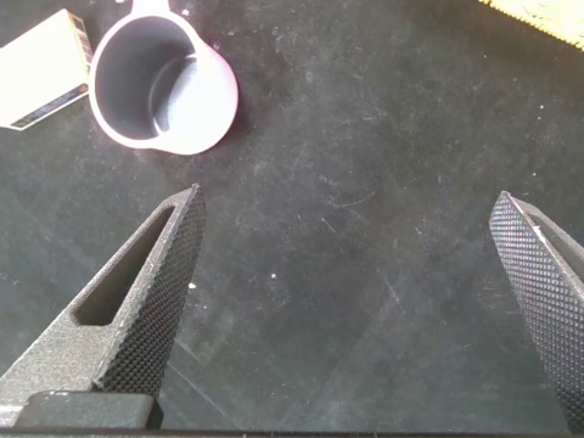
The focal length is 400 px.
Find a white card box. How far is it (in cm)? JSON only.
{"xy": [40, 69], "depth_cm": 32.0}
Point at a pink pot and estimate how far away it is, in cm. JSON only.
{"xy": [163, 84], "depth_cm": 30.8}
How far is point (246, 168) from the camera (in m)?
0.29
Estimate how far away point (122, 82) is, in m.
0.28
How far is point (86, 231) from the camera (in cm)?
32.9
